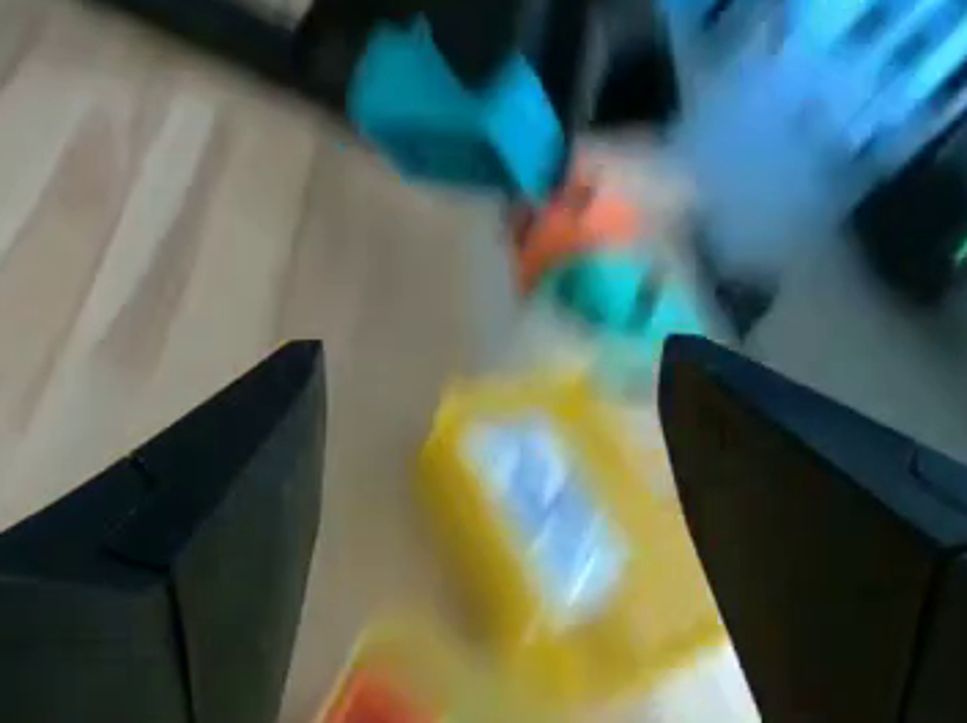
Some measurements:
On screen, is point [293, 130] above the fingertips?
Yes.
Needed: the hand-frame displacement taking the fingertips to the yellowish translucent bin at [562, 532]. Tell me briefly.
5.4 cm to the right, 22.8 cm down and 25.8 cm forward in the gripper frame.
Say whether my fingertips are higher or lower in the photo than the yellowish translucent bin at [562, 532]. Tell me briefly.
In the photo, the fingertips appear higher than the yellowish translucent bin at [562, 532].
